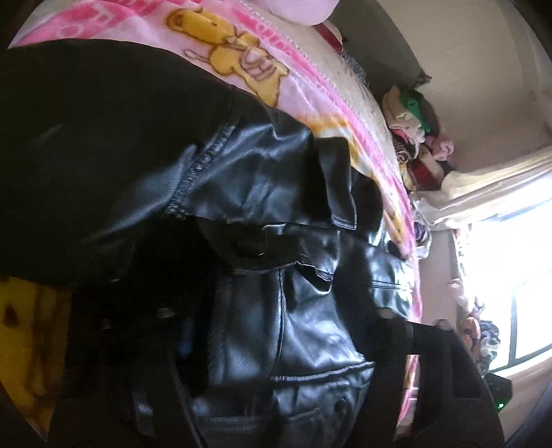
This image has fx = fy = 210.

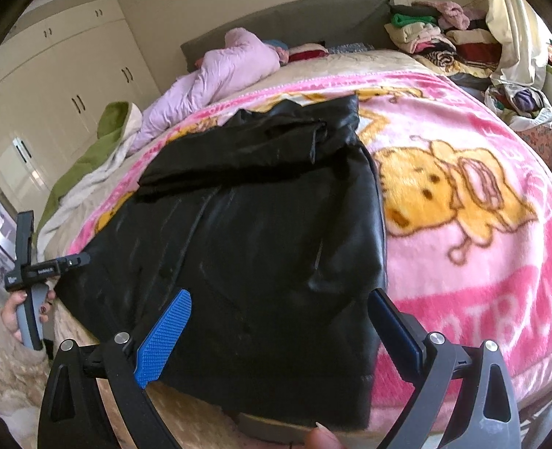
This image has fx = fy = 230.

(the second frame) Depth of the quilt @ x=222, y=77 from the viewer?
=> About 93.2 centimetres from the camera.
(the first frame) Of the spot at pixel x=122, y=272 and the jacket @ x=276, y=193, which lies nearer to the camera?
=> Pretty sure it's the spot at pixel x=122, y=272.
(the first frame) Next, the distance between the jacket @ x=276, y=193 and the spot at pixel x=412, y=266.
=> Roughly 61.7 centimetres.
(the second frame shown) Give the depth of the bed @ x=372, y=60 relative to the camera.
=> Approximately 91.8 centimetres.
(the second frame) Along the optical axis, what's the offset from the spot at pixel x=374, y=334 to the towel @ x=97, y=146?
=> It's 65.8 centimetres farther away.
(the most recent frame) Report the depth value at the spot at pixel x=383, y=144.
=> About 28.5 centimetres from the camera.
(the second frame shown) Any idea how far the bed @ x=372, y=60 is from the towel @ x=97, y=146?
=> Approximately 149.5 centimetres.
